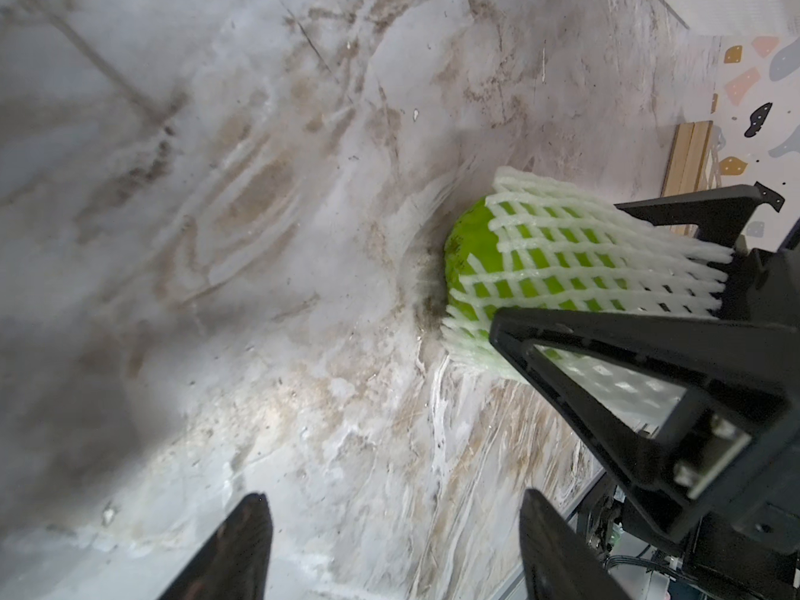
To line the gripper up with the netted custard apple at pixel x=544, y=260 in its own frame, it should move 54 mm right and 29 mm up.
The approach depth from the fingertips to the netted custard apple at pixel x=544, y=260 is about 73 mm.
